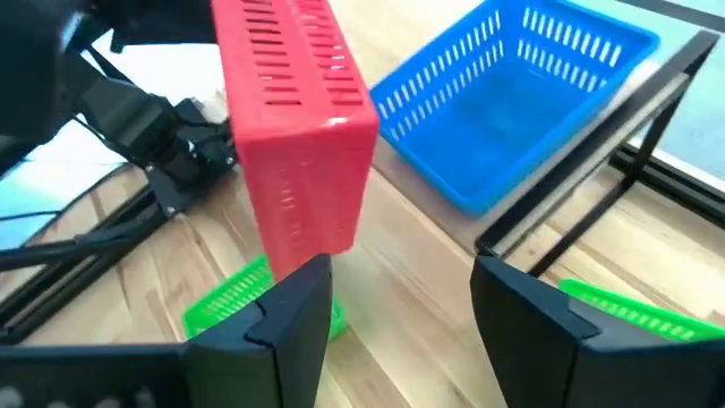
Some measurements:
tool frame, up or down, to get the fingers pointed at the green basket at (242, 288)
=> It's down in the gripper's frame.
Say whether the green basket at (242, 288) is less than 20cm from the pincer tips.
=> Nope.
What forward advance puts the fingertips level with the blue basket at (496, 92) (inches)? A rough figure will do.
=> Around 9in forward.
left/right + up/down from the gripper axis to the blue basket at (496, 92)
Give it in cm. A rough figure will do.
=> Shift 10cm right and 4cm up.
